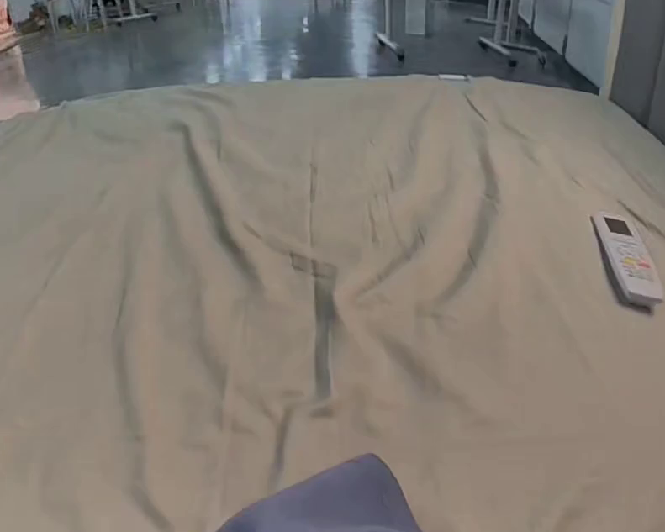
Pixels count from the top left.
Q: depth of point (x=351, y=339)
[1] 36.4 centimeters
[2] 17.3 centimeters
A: 1
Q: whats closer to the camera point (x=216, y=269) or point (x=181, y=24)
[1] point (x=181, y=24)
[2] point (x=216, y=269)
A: 2
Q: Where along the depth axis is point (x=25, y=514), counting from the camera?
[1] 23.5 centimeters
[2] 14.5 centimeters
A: 1
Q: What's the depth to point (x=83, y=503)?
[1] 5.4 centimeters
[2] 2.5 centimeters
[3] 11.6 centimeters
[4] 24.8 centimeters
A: 4
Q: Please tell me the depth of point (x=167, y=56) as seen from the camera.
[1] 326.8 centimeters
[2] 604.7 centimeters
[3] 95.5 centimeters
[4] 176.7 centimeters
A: 1
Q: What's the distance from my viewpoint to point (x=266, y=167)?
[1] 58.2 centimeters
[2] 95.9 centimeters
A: 1
